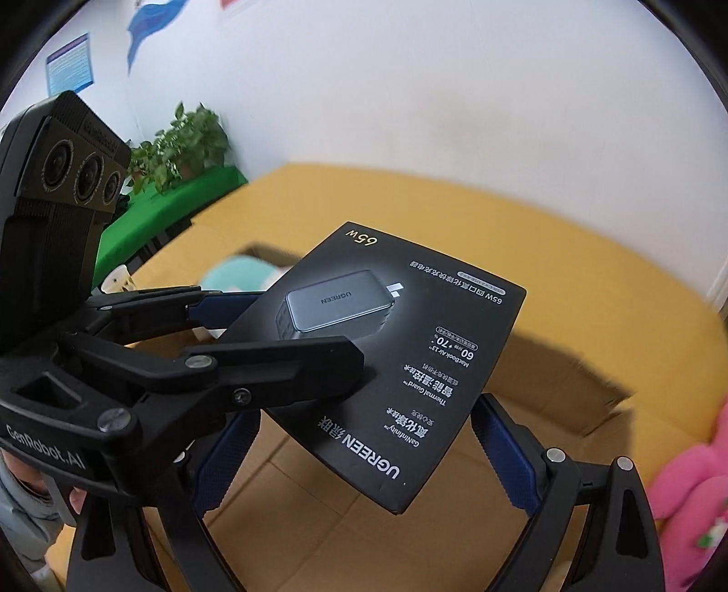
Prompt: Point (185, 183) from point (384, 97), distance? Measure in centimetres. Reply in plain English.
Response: I get 93.3 cm.

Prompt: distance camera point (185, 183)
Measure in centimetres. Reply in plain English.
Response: That's 94.3 cm.

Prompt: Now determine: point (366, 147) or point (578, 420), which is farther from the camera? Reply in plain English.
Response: Point (366, 147) is further away.

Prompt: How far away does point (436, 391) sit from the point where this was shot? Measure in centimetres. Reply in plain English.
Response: Around 9.6 cm.

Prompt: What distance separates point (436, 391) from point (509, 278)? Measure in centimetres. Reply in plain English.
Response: Roughly 31.6 cm in a straight line.

